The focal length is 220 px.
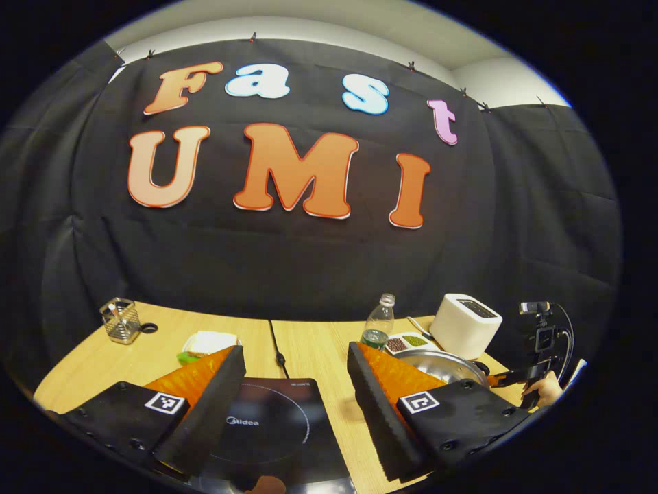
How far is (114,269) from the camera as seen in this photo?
0.53 m

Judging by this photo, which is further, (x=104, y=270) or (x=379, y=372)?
(x=104, y=270)

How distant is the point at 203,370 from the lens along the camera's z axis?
8.9 cm

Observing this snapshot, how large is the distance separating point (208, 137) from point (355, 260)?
649mm

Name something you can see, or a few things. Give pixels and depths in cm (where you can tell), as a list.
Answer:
- sandwich [205, 342]: 40.7 cm
- wire basket [120, 320]
- black cable [280, 359]
- pot [445, 361]: 40.1 cm
- cooktop [264, 428]

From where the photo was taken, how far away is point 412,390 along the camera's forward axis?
8.0 cm

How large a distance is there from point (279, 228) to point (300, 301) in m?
0.29

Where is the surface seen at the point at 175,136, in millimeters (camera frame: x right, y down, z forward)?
(-457, -404, 475)

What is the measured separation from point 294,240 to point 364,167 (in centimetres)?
34.3

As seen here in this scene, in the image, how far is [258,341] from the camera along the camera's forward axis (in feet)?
1.70

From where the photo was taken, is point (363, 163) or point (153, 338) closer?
point (153, 338)

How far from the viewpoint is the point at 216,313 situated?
2.180 ft

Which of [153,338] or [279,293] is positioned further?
[279,293]

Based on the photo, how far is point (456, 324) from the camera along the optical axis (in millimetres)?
526

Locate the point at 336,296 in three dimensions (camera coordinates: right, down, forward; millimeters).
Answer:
(29, 195, 745)

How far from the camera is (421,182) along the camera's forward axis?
0.71 meters

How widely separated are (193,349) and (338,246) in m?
0.53

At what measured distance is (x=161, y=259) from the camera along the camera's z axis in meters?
0.58
